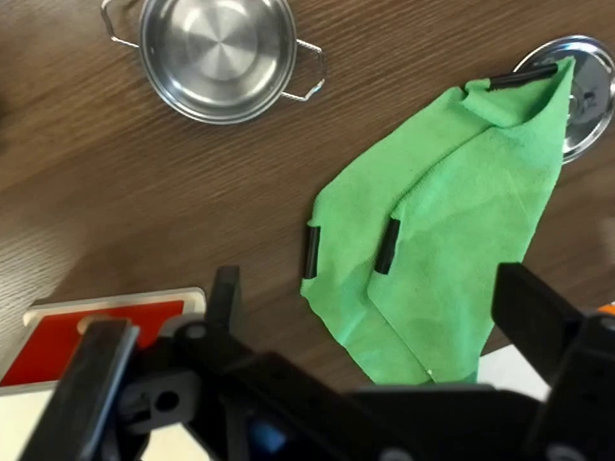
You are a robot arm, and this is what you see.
The cloth at column 457, row 177: how long?
[a] 468 millimeters
[b] 275 millimeters
Answer:
b
